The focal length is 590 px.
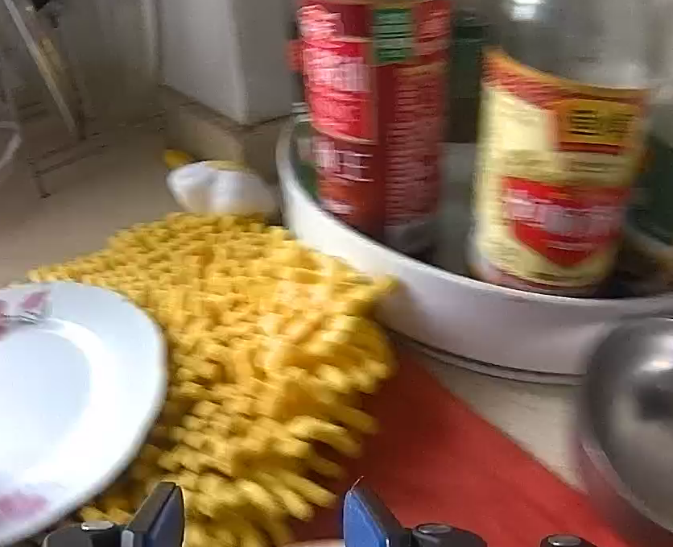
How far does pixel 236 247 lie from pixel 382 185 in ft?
0.35

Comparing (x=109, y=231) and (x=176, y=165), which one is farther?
(x=176, y=165)

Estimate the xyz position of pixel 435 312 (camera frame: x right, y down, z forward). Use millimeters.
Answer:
(43, 17, 262)

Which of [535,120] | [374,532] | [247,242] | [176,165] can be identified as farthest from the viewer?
[176,165]

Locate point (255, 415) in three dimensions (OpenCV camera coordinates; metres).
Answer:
(-0.032, 0.056, 0.233)

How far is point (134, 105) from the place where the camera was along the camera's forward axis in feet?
1.47

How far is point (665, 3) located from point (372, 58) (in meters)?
0.13

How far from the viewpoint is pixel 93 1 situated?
0.38 meters

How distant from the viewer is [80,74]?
16.70 inches

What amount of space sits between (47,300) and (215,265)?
0.10 m

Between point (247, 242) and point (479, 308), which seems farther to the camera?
point (247, 242)

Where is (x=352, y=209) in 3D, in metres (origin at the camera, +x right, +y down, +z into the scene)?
(0.008, -0.030, 0.280)

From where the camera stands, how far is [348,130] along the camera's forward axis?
25.3cm

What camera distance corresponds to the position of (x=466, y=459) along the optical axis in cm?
23.7

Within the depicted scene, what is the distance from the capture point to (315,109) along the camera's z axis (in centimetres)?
26.5

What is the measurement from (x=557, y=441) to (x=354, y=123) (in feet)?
0.53

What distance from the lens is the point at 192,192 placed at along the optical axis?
35.6cm

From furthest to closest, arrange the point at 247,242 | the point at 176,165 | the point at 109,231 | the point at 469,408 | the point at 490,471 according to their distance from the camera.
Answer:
the point at 176,165 → the point at 109,231 → the point at 247,242 → the point at 469,408 → the point at 490,471

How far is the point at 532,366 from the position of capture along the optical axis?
261mm

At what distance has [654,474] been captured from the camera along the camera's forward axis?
8.10 inches

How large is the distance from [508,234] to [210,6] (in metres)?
0.28

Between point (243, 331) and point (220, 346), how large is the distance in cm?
1.5

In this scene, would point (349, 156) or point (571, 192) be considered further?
point (349, 156)
